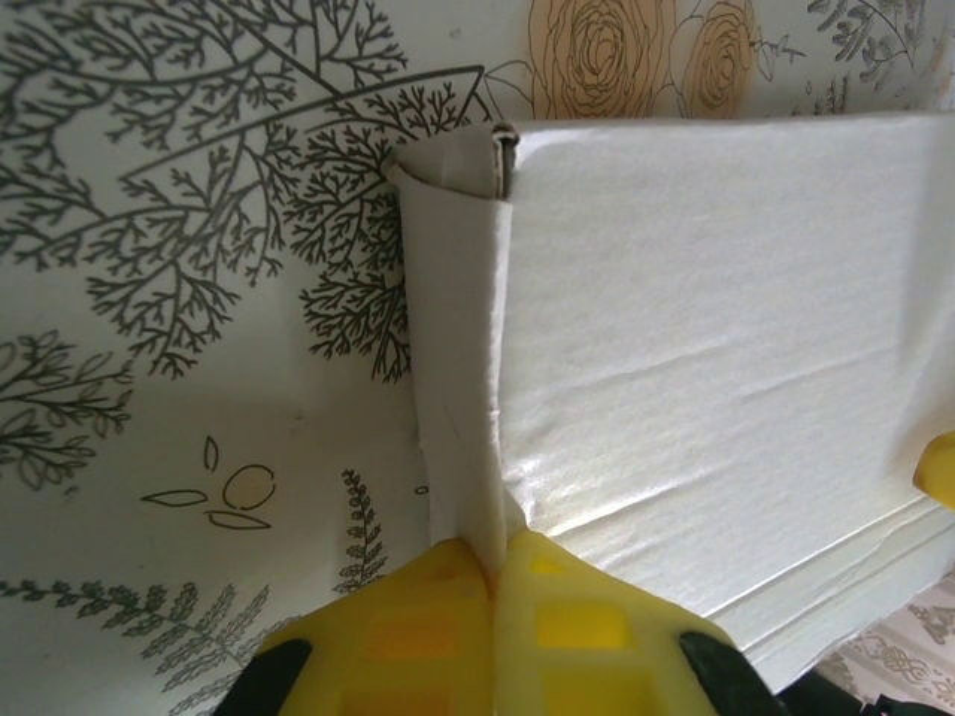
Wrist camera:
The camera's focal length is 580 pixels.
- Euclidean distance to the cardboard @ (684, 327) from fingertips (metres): 0.052
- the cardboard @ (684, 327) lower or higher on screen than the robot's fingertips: higher
